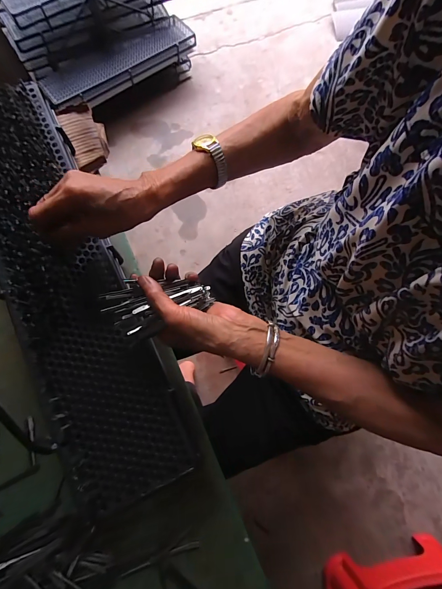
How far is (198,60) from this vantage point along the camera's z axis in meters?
1.33

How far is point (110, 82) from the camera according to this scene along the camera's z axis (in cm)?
107.6

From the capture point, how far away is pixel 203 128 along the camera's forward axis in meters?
1.27

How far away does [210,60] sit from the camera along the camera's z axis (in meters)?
1.34

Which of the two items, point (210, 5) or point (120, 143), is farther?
point (210, 5)

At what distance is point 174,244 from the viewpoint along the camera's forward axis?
1.09 metres

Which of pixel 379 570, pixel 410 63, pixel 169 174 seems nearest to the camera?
pixel 410 63

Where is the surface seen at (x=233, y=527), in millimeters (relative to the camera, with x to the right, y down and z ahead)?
(16, 311, 375)

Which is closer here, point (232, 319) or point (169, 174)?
point (232, 319)

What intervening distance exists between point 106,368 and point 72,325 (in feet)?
0.23

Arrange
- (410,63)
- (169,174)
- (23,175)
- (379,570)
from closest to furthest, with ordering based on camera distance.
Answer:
1. (410,63)
2. (169,174)
3. (23,175)
4. (379,570)

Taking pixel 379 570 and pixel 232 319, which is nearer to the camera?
pixel 232 319

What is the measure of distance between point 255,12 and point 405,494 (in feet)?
7.00

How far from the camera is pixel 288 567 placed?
833 millimetres

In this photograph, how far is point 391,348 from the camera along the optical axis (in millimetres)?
267

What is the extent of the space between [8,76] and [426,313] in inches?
61.73

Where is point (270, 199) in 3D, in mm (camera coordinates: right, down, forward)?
(196, -381, 1157)

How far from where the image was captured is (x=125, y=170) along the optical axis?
117.9cm

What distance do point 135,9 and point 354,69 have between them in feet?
4.56

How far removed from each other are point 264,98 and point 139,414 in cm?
144.8

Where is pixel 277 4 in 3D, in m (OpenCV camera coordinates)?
(0.271, -1.411, 1.420)

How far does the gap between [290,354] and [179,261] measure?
33.19 inches

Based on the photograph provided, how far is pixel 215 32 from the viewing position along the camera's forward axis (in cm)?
137.8
